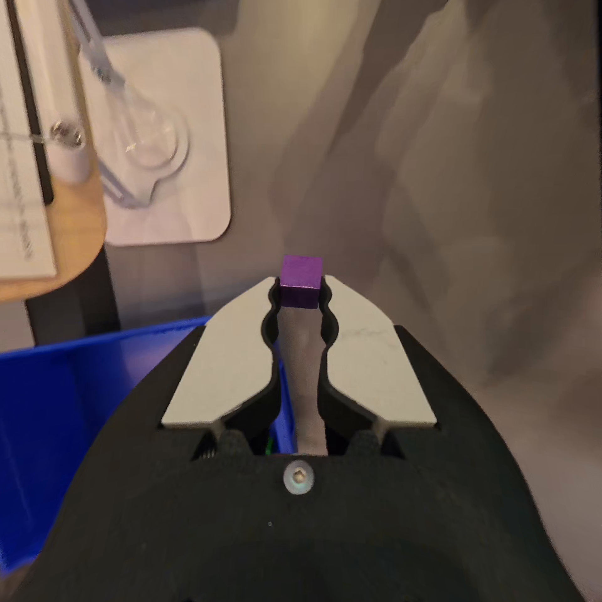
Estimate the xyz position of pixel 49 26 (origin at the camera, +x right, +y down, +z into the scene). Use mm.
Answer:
(-120, -131, 120)

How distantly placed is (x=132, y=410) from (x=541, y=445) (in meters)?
0.437

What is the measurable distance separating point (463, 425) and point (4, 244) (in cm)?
20.4

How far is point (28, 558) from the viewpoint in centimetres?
25.2

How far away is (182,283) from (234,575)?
1.026 ft

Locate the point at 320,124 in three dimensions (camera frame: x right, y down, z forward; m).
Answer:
(0.022, -0.199, 0.285)

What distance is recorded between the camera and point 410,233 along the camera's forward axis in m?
0.291

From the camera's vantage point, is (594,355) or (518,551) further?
(594,355)

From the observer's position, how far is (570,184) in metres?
0.275

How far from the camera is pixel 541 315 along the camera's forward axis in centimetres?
29.1

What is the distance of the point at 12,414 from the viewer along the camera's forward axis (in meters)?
0.265

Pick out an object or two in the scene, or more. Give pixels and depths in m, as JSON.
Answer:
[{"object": "purple cube", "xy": [300, 281], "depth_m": 0.122}, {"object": "grey table", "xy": [423, 195], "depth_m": 0.286}, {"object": "blue box", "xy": [65, 407], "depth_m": 0.316}]

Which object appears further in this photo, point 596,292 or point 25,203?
point 596,292

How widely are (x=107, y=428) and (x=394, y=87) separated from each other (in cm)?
37.2

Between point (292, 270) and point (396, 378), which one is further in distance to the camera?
point (292, 270)

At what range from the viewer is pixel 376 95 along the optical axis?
0.278m

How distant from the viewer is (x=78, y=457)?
0.324 m

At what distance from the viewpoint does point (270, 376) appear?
7.4cm
